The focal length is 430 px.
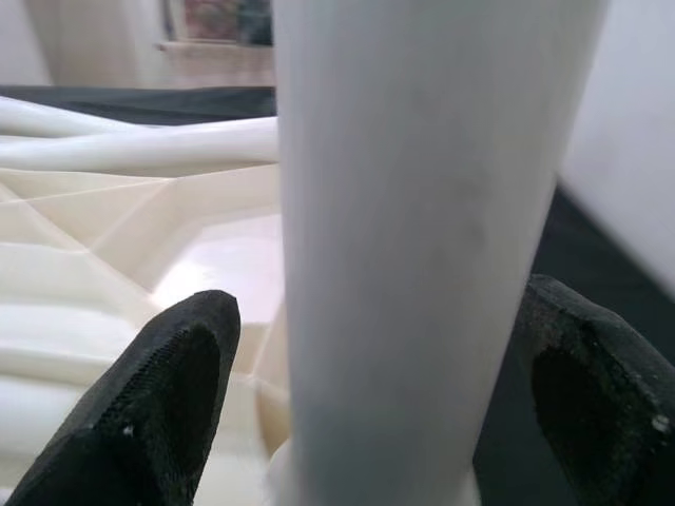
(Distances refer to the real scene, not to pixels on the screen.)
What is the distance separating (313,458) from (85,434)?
0.043m

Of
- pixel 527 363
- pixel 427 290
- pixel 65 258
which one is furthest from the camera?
pixel 65 258

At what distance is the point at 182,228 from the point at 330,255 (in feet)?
0.931

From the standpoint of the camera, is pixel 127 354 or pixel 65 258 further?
pixel 65 258

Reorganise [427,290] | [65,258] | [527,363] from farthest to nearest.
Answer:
[65,258] > [527,363] > [427,290]

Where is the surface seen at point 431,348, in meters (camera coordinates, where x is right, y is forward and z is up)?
(0.015, 0.067, -0.016)

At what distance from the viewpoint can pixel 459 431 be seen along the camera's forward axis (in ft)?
0.262

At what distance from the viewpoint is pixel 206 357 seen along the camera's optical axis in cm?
7.8

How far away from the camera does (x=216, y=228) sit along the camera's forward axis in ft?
1.058

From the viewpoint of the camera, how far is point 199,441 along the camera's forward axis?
0.242 feet

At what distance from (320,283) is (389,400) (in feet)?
0.075

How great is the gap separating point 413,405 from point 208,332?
3.9cm

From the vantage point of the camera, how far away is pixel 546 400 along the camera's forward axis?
0.080 metres

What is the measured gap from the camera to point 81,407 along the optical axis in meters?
0.061

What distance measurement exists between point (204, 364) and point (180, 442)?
0.014 meters

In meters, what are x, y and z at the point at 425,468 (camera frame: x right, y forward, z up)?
(0.016, 0.080, -0.041)

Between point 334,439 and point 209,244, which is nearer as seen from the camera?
point 334,439

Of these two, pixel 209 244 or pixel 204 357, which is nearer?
pixel 204 357

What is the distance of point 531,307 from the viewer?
0.276 ft

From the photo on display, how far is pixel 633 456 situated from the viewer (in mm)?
61

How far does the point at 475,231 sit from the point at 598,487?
46 millimetres

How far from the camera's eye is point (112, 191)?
329 millimetres

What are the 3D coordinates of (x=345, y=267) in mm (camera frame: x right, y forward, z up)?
(1, 61, -3)
